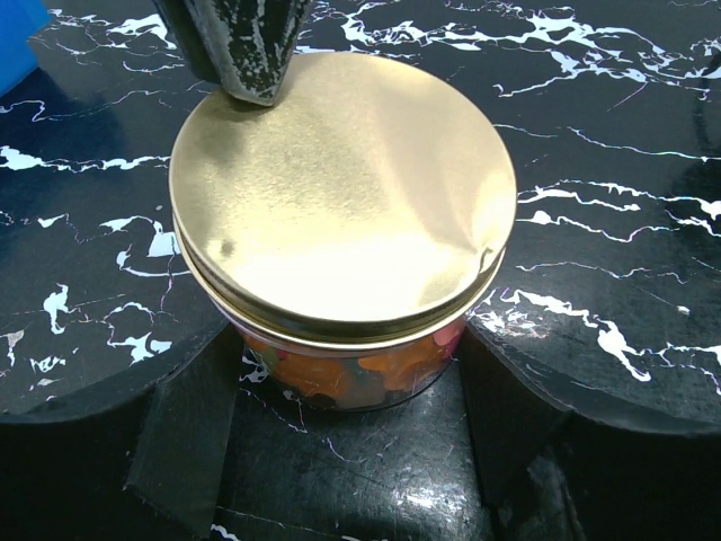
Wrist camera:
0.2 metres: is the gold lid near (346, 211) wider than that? no
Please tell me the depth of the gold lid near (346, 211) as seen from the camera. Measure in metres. 0.098 metres
